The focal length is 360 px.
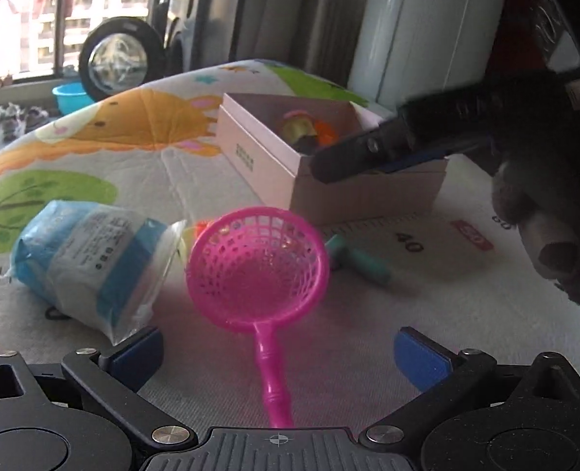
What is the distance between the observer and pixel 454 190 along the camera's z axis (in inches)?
18.06

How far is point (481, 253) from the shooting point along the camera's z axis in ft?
1.113

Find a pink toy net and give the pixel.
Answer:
(258,256)

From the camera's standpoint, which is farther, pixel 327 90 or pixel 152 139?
pixel 327 90

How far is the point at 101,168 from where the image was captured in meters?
0.333

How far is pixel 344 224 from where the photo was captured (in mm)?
332

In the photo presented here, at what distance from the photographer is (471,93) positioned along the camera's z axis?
0.109m

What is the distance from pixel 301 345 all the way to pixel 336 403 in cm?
4.2

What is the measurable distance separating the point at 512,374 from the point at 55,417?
4.44 inches

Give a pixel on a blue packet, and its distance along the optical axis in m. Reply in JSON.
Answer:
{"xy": [92, 256], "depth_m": 0.174}

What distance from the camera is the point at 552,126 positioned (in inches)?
3.89

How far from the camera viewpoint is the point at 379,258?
29.8 centimetres

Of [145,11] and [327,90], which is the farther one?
[145,11]

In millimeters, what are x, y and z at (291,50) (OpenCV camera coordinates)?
(6, -482, 859)

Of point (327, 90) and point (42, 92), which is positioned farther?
point (42, 92)

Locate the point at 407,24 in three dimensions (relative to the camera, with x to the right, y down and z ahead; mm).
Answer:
(261, -461, 669)

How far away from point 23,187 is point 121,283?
0.210 meters

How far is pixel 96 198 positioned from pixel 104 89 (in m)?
1.569

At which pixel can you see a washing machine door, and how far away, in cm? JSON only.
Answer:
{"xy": [121, 59], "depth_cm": 144.5}

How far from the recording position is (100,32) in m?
1.342
